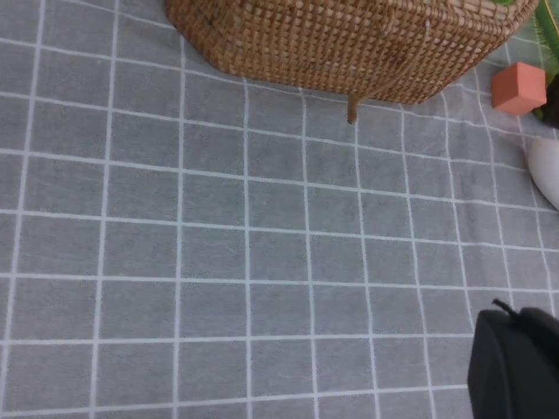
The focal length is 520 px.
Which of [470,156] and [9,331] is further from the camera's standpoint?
[470,156]

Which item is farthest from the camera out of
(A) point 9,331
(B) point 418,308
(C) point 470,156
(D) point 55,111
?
(C) point 470,156

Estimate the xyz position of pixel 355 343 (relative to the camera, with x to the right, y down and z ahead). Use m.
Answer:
(0.056, 0.099, 0.386)

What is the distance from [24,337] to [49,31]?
0.677ft

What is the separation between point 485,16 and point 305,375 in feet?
0.918

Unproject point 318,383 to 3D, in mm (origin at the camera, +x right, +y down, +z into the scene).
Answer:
(28, 123, 368)

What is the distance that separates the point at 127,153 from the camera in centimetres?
36.9

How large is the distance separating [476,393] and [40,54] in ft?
1.178

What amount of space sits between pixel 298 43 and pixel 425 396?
0.280 m

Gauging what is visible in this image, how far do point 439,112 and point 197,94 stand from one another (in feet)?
0.737

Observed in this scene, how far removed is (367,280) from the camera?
40.4 centimetres

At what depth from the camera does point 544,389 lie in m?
0.079

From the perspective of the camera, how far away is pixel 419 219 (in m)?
0.438

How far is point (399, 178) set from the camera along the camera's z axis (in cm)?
44.3

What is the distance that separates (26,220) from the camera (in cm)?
33.5

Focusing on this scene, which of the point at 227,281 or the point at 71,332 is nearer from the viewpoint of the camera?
the point at 71,332

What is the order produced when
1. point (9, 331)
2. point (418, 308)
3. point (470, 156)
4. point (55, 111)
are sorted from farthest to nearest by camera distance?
point (470, 156)
point (418, 308)
point (55, 111)
point (9, 331)

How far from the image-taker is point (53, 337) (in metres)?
0.321

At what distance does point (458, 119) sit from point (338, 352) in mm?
251

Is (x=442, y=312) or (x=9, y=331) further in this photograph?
(x=442, y=312)

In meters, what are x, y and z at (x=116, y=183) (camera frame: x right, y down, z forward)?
(-0.109, -0.018, 0.361)

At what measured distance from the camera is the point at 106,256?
34.5cm

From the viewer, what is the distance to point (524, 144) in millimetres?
512
